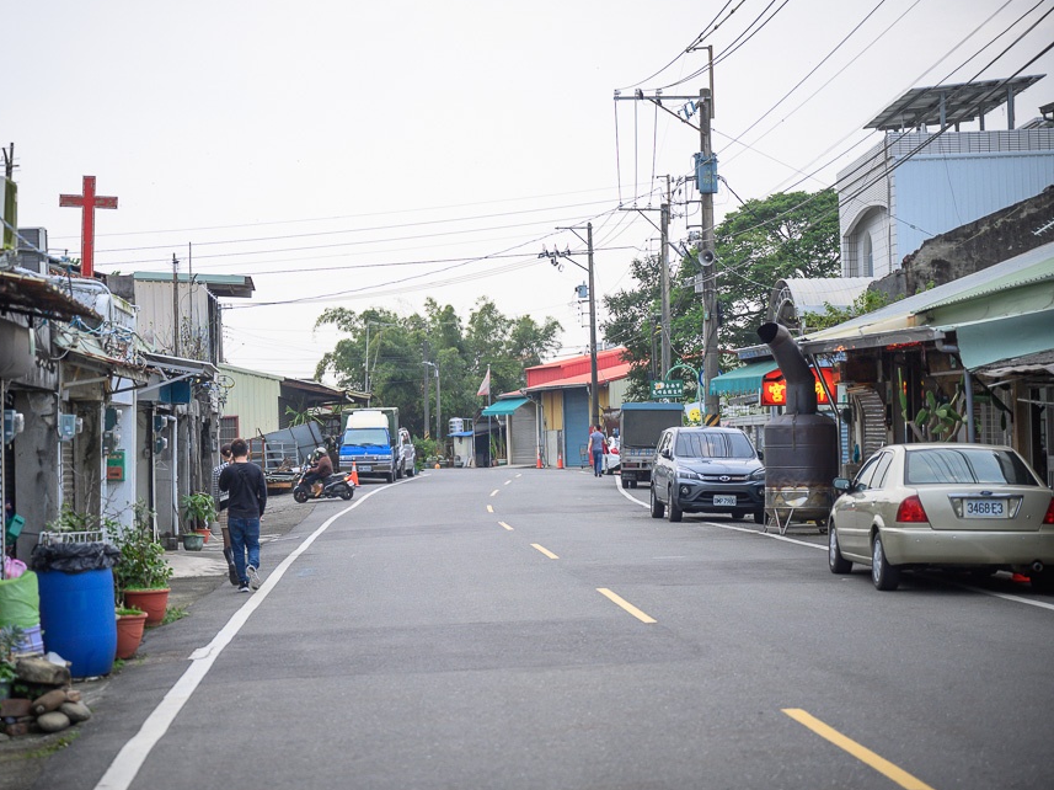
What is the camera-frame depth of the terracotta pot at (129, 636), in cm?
1038.3
